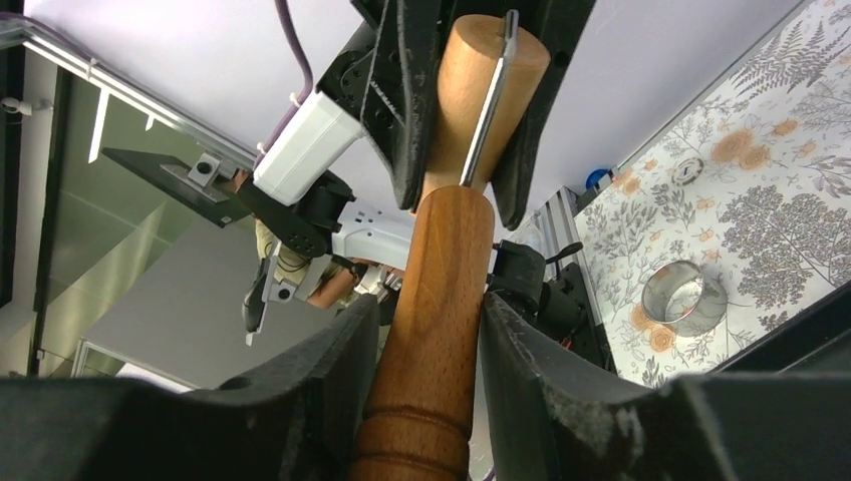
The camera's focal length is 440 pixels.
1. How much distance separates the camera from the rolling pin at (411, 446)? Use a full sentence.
The distance between the lens and the rolling pin at (411, 446) is 4.0 in.
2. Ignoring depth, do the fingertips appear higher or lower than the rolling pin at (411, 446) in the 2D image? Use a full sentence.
In the 2D image, the fingertips appear higher than the rolling pin at (411, 446).
